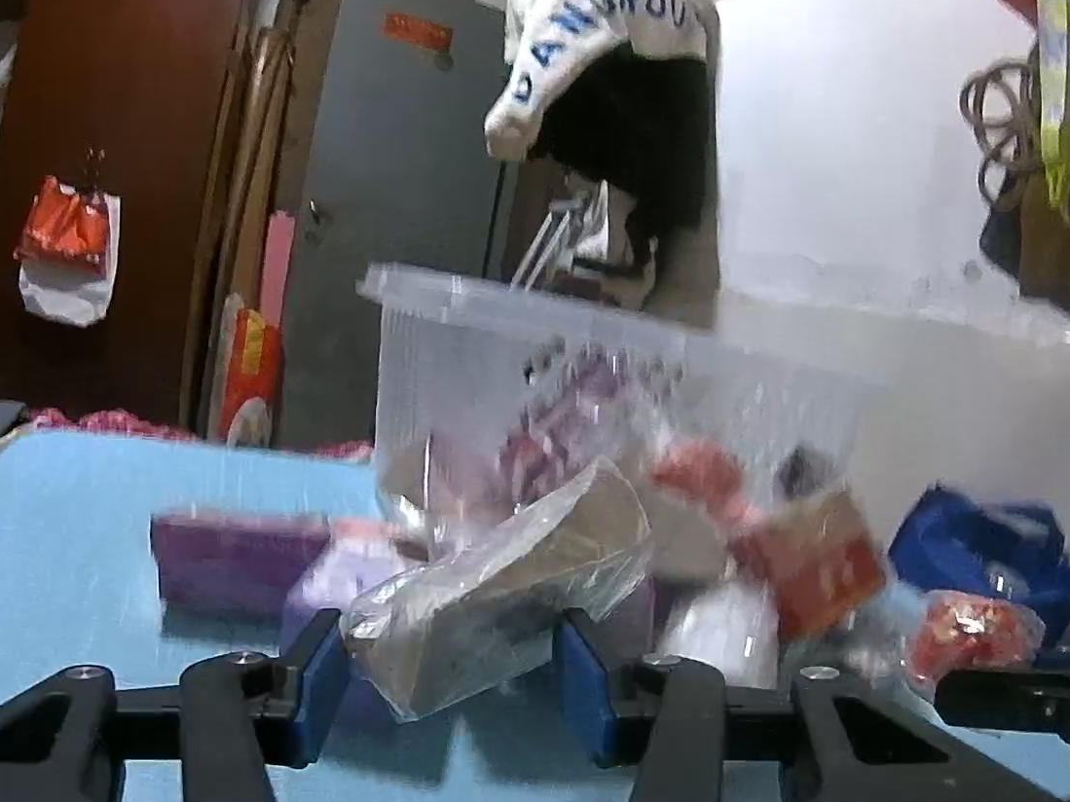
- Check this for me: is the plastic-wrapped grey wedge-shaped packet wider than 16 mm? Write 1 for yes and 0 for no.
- 1
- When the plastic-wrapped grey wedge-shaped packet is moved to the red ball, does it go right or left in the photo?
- Right.
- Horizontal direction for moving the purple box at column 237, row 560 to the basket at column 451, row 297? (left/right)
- Right.
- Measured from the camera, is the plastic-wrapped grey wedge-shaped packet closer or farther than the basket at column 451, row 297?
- Closer.
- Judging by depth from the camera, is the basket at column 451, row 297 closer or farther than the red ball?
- Farther.
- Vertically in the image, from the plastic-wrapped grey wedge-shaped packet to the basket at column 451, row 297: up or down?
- Up.
